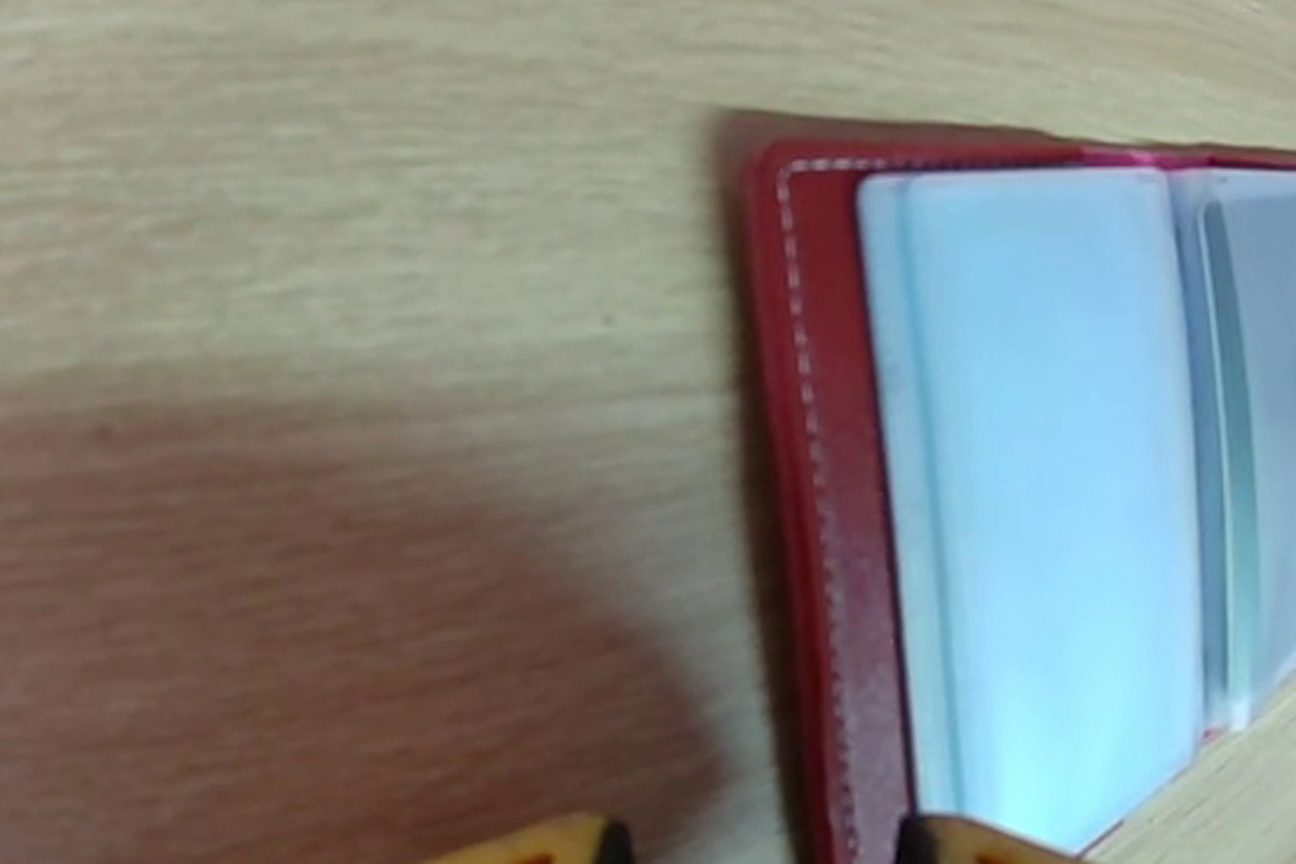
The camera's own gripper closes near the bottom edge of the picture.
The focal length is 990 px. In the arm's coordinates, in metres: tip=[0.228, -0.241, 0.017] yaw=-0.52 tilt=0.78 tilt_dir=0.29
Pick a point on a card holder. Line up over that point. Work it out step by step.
Card holder: at (805, 183)
Going straight down, the gripper lands at: (703, 816)
Offset right in the picture ≈ 0.007 m
Offset up in the picture ≈ 0.067 m
Picture right, in the arm's axes = (cos(yaw), sin(yaw)) = (cos(-0.52), sin(-0.52)) = (0.868, -0.497)
Picture up, in the arm's axes = (-sin(yaw), cos(yaw)) = (0.497, 0.868)
Move = offset right · picture right + offset up · picture up = 0.007 · (0.868, -0.497) + 0.067 · (0.497, 0.868) = (0.039, 0.055) m
New position = tip + move = (0.228, -0.241) + (0.039, 0.055) = (0.267, -0.186) m
Distance to move = √(0.039² + 0.055²) = 0.067 m
Lined up before the move (within 0.02 m)? 0.067 ≥ 0.02, so no
